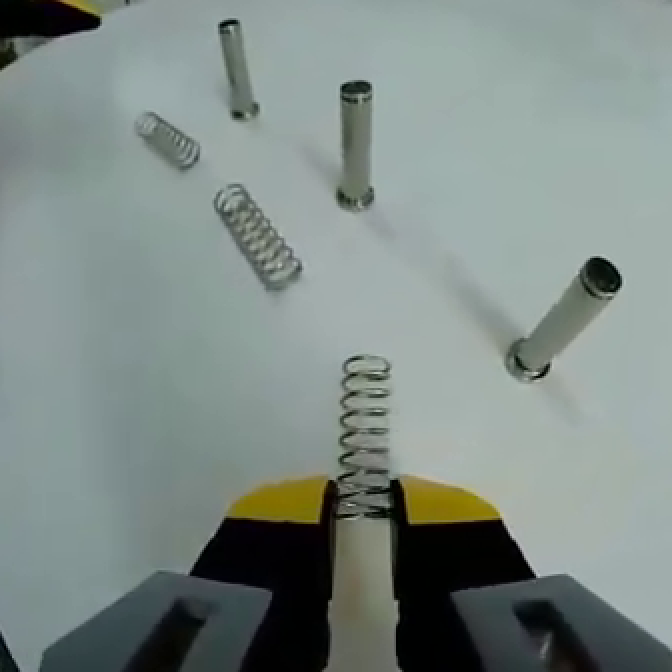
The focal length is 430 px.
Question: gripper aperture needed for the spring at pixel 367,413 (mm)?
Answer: 16 millimeters.

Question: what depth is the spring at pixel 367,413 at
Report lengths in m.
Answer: 0.135 meters.

